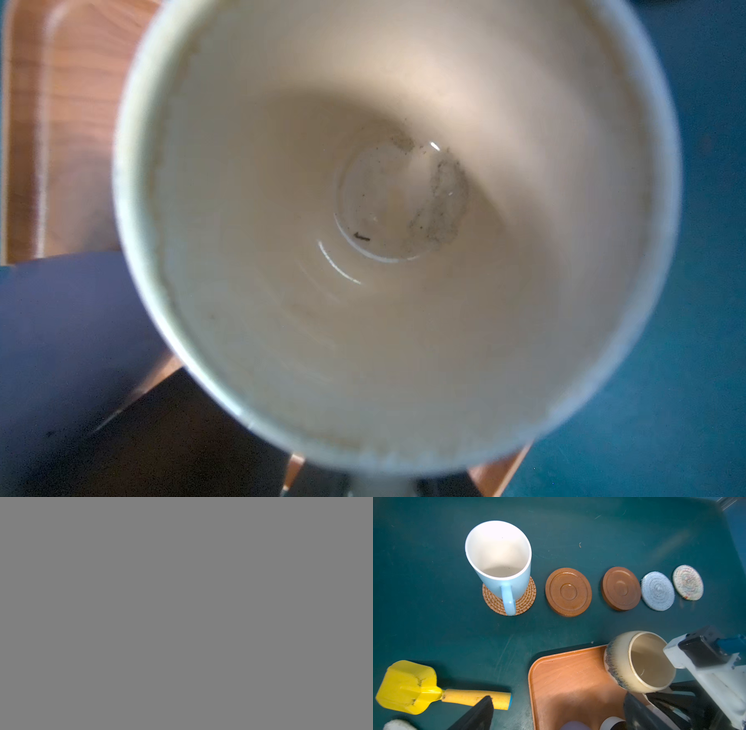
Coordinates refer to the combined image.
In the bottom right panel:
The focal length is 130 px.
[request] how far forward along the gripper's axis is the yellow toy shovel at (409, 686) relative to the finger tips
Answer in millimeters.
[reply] 78 mm
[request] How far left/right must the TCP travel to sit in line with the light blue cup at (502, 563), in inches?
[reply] 3.8 in to the left
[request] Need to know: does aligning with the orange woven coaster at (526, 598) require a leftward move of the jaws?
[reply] yes
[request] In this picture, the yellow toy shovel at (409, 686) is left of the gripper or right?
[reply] left
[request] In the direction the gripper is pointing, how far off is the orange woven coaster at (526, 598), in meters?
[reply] 0.208 m
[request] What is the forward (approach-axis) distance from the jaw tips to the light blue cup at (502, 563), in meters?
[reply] 0.199 m
